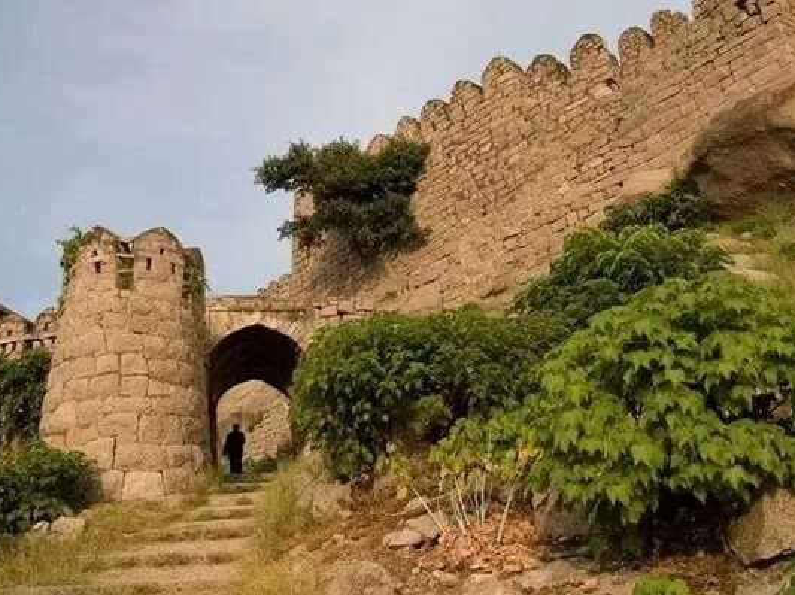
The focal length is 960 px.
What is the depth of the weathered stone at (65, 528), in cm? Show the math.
Endpoints: (49, 527), (85, 526)
Physical size ~ 32.9 cm
Size in the image = sqrt((85 - 49)**2 + (527 - 526)**2) = 36 px
Depth = focal length * physical size / size in the image = 960 * 32.9 / 36 = 877.3 cm
